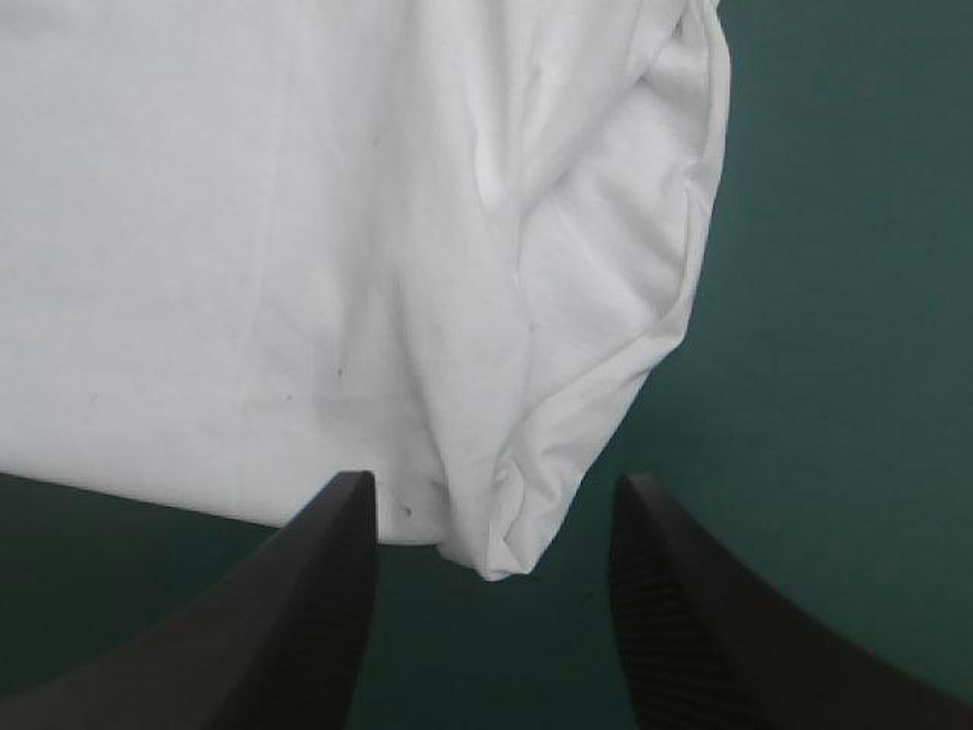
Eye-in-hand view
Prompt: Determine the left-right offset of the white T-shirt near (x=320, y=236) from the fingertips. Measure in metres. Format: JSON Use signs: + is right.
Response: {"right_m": -0.061}

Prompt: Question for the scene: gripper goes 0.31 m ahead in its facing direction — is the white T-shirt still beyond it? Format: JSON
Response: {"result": false}

